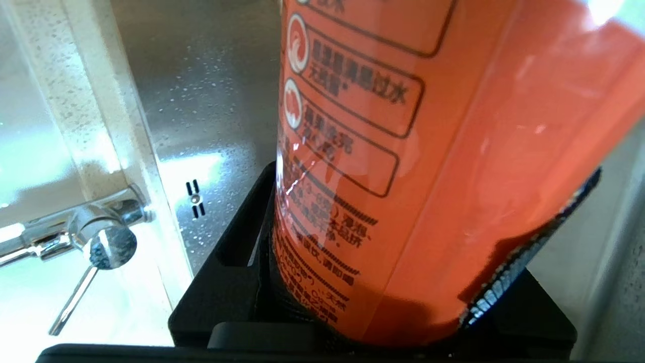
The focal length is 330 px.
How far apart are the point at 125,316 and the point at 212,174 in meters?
0.26

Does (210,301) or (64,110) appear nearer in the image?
(210,301)

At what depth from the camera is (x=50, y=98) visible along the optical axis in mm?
350

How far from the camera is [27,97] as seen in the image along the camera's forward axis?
33.9 centimetres

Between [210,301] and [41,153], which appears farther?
[41,153]

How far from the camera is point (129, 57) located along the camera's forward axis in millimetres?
318

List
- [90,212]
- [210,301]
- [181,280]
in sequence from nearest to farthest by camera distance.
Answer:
[210,301] < [90,212] < [181,280]

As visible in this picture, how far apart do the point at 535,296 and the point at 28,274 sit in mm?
497

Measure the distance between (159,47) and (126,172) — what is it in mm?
147

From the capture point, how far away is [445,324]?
66 mm

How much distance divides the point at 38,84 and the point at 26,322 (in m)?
0.28

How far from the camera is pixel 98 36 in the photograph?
30.4 centimetres

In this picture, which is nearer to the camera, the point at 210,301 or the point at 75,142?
the point at 210,301

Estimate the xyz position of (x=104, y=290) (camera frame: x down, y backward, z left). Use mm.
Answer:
(143, -439, 296)

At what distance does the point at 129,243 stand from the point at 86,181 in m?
0.12

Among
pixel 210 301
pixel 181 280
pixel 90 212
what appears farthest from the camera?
pixel 181 280

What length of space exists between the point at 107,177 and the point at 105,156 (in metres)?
0.03

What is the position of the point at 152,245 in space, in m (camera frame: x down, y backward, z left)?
(0.077, -0.417, 0.218)

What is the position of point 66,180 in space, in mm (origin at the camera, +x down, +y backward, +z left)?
(-5, -374, 296)

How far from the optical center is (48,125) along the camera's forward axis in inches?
13.99

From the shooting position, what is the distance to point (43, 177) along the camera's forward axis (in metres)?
0.36

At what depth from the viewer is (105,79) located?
33.0cm

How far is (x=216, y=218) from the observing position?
0.43 metres
